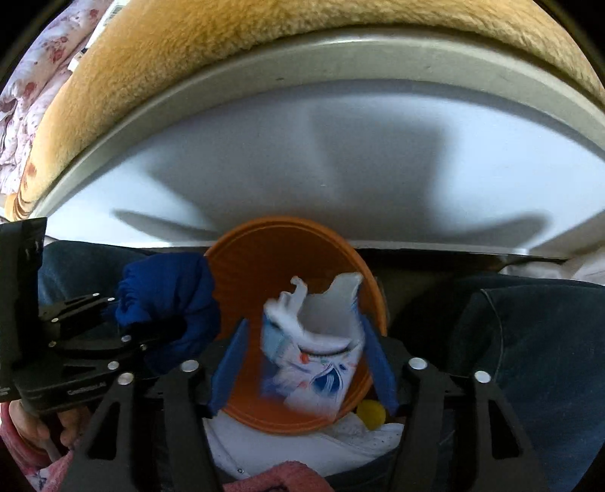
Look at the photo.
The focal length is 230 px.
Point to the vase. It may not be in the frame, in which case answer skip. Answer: skip
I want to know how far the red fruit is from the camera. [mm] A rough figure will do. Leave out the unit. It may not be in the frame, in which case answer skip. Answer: skip
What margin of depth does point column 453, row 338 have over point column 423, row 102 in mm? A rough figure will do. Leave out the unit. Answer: 90
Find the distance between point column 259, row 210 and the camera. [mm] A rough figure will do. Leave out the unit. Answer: 297
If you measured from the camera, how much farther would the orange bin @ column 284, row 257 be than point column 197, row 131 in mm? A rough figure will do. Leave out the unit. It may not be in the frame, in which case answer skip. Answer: 214
